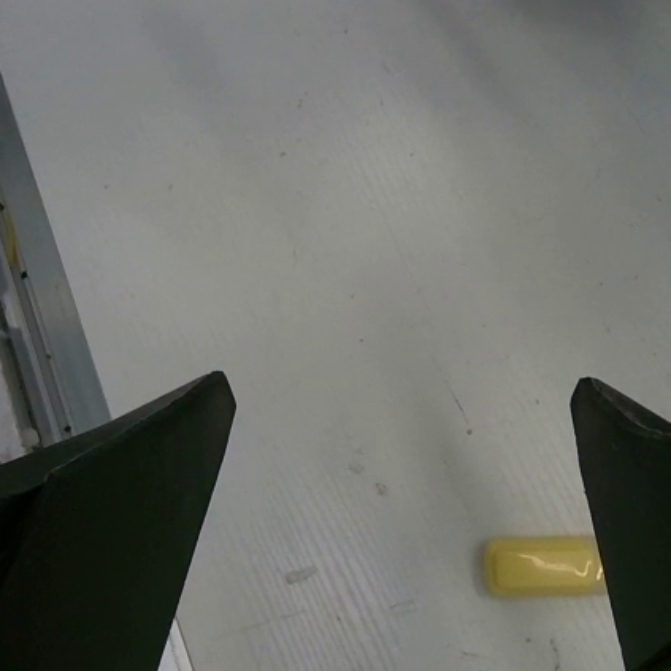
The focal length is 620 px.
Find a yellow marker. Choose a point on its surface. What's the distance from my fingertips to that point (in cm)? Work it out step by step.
Where the fingertips would meet: pixel (400, 392), depth ≈ 14.9 cm
Yellow marker: pixel (551, 567), depth ≈ 25.6 cm
Ahead = object depth - fingertip depth = 25.6 - 14.9 = 10.7 cm
Right of the fingertips ≈ 5.8 cm
Down from the fingertips ≈ 8.4 cm
Straight-line distance = √(ahead² + right² + down²) = √(10.7² + 5.8² + 8.4²) = 14.8 cm
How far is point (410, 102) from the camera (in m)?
0.350
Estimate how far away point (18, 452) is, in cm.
30.0
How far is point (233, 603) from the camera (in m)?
0.274
